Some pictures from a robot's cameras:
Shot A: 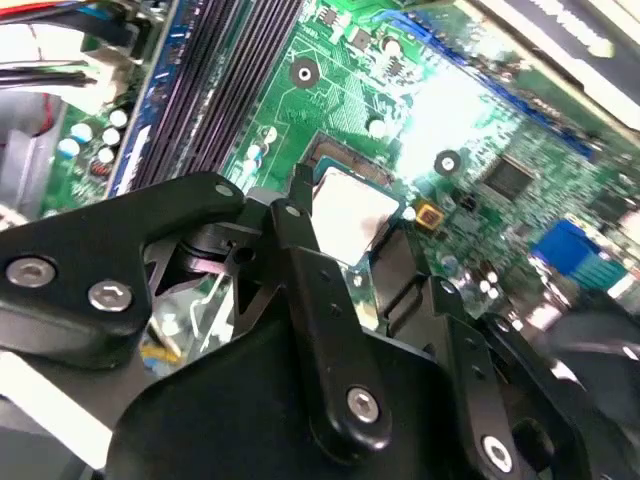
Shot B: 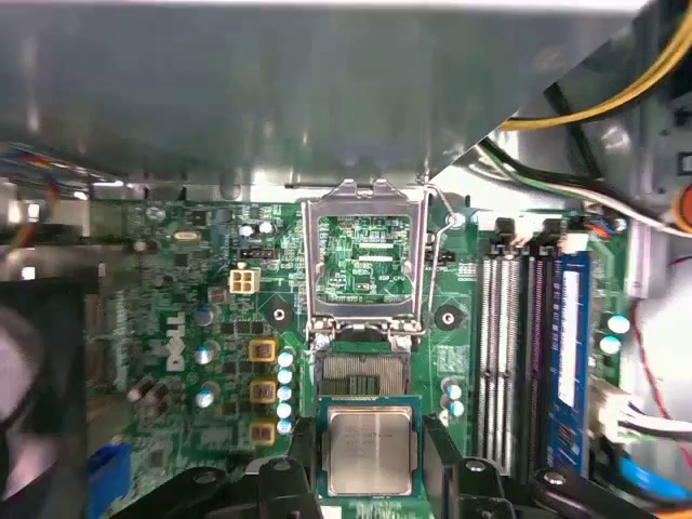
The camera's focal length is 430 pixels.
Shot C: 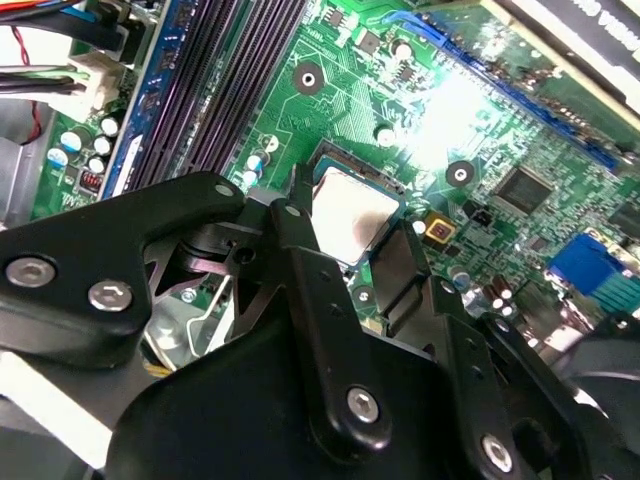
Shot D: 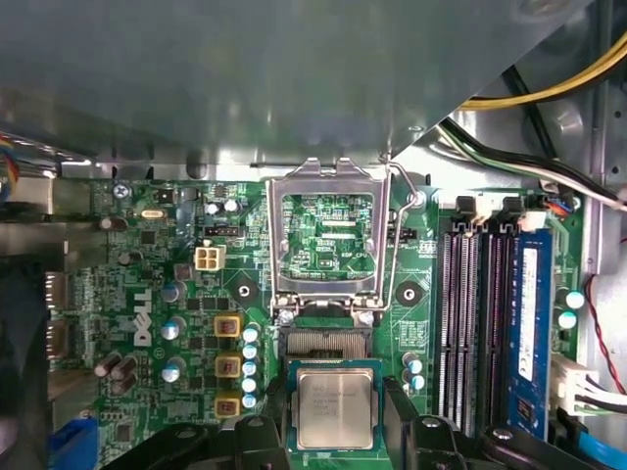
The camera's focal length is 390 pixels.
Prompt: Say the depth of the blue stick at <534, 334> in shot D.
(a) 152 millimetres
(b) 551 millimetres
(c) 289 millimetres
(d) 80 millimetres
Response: a

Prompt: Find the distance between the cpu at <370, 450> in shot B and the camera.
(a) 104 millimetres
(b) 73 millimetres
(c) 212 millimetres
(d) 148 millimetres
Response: d

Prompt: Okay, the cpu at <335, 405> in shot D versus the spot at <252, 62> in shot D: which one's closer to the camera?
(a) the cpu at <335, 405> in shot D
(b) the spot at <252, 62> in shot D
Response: b

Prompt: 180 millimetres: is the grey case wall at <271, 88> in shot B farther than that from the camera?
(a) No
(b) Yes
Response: a

